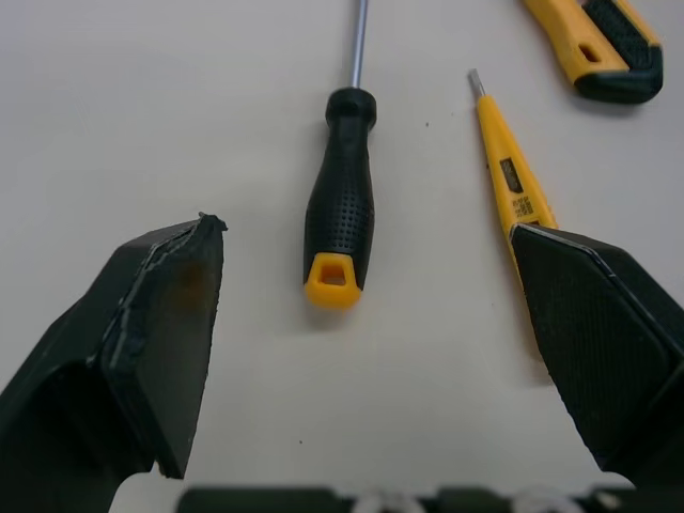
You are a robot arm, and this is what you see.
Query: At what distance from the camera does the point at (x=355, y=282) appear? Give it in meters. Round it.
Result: About 0.15 m from the camera.
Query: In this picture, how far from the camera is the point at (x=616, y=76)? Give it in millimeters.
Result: It's about 179 mm away.
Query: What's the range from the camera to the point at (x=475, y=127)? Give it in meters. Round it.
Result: Maybe 0.18 m.
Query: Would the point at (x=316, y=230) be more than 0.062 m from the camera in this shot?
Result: Yes.
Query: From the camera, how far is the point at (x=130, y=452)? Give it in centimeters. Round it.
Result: Approximately 6 cm.
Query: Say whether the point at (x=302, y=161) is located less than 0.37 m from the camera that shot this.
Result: Yes.
